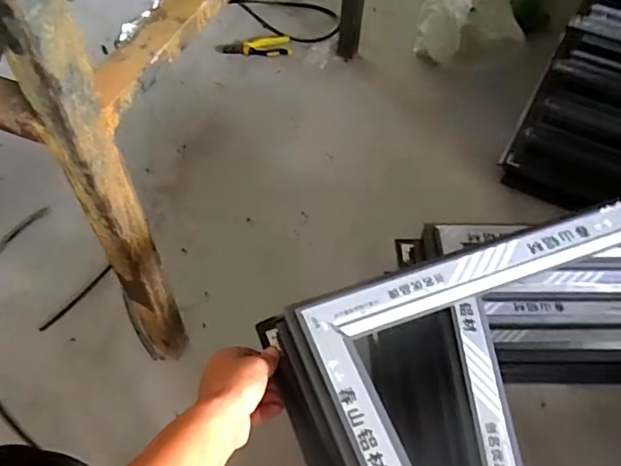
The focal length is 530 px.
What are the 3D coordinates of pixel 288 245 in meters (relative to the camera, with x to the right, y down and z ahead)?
(-0.046, 0.025, 1.107)

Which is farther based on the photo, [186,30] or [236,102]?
[236,102]

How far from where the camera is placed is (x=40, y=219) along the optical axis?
1095 millimetres

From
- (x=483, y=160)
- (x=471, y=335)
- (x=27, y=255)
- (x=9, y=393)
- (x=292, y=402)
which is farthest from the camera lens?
(x=483, y=160)

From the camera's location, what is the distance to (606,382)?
95.4cm

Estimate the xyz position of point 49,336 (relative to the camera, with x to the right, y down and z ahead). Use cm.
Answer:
(-48.8, 19.4, 95.5)

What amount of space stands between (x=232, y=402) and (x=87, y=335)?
25.26 inches

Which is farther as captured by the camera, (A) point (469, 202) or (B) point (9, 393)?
(A) point (469, 202)

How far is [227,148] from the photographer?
1.279 metres

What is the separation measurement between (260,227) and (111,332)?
1.217ft

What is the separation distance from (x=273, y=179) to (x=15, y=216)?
0.571 meters

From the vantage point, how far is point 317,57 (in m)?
1.433

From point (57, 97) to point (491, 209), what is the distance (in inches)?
35.08

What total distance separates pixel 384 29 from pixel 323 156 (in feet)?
1.604

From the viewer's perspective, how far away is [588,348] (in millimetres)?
845

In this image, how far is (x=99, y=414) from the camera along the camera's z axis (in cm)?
90.2

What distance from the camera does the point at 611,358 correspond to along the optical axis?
2.907 ft

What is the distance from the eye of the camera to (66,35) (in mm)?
434

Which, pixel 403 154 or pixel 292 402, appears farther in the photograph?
pixel 403 154

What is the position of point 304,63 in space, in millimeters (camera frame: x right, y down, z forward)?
(-19, -456, 1424)

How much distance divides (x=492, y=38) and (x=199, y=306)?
0.931 meters

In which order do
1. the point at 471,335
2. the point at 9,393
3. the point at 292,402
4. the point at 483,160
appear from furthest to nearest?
1. the point at 483,160
2. the point at 9,393
3. the point at 471,335
4. the point at 292,402

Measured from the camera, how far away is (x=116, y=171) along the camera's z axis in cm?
57.1
